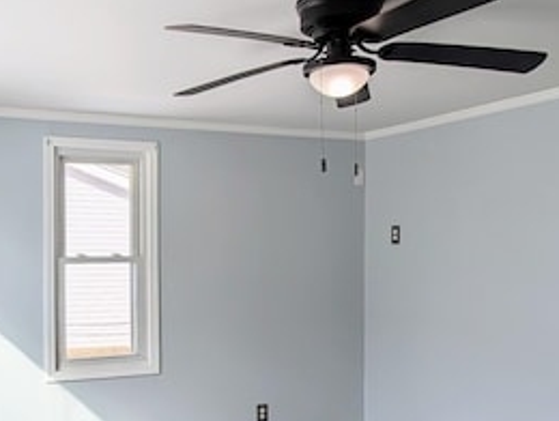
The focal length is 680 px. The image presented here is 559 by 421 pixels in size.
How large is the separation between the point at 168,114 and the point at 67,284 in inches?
50.1

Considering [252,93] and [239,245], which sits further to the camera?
[239,245]

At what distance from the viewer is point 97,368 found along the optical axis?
4.19 metres

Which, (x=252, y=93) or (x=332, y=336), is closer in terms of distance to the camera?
(x=252, y=93)

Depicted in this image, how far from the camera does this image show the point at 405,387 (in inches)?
191

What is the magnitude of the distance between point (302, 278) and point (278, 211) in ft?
1.70

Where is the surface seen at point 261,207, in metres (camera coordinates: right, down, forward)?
(-0.15, -0.01, 4.86)

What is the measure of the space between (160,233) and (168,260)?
0.64 ft

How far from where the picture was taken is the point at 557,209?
389 cm

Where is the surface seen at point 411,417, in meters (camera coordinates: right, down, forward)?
(0.90, 1.45, 4.79)

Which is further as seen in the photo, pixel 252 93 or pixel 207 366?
pixel 207 366

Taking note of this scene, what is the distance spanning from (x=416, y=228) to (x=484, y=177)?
0.66 m

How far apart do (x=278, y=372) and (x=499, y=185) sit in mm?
1931

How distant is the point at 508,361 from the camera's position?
4.12 meters

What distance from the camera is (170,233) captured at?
450 cm

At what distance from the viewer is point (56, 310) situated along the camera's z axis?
409 centimetres

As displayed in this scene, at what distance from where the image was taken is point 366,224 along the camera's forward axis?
17.3 ft

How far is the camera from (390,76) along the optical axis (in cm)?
350

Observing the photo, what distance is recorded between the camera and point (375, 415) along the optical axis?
5.11m

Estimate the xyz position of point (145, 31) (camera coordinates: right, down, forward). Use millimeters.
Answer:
(-537, -698, 2694)

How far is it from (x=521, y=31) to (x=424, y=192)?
1.99 metres
